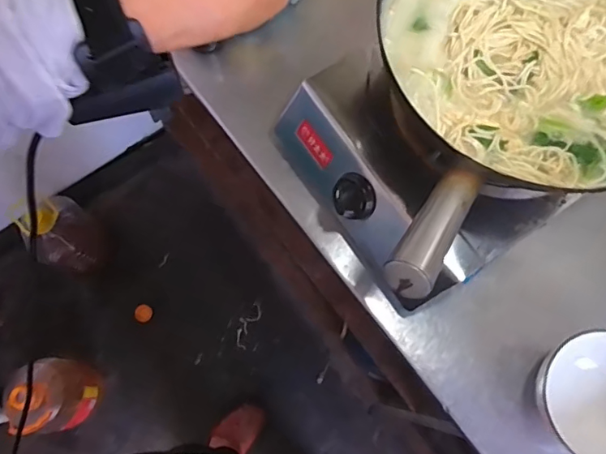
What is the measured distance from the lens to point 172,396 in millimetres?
1283

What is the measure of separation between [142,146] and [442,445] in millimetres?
1088

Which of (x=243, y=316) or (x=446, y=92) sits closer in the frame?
(x=446, y=92)

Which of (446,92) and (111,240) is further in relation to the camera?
(111,240)

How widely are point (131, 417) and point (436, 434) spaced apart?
29.87 inches

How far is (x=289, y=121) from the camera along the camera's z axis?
63.3 cm

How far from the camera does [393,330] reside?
2.038ft

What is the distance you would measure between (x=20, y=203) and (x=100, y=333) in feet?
1.28

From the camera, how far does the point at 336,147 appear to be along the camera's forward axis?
0.60 meters

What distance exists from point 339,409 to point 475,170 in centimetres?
101.6

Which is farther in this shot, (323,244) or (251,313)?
(251,313)

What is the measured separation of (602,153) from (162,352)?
1.12 m

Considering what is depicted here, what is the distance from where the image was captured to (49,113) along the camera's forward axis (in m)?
0.24

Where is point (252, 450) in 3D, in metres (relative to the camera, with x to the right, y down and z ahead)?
(-0.130, 0.567, 1.277)

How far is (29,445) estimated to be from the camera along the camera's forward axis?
46.36 inches

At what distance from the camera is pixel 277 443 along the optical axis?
4.226 feet

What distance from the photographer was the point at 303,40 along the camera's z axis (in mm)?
802

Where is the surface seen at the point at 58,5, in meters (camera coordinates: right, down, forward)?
(-0.107, -0.097, 0.213)

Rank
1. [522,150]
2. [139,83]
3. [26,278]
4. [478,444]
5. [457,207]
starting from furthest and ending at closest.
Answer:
[26,278], [478,444], [522,150], [457,207], [139,83]

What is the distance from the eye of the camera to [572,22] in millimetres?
510

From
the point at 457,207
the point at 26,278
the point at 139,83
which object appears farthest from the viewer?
the point at 26,278

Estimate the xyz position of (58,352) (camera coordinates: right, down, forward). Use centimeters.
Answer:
(-62.6, 32.1, 125.0)

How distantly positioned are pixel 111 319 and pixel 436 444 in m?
0.87
